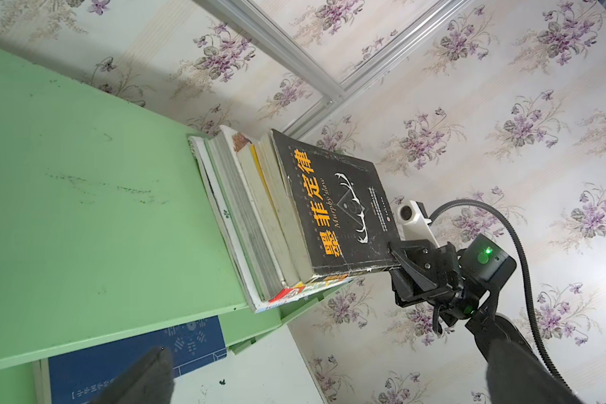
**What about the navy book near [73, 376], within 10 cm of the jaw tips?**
no

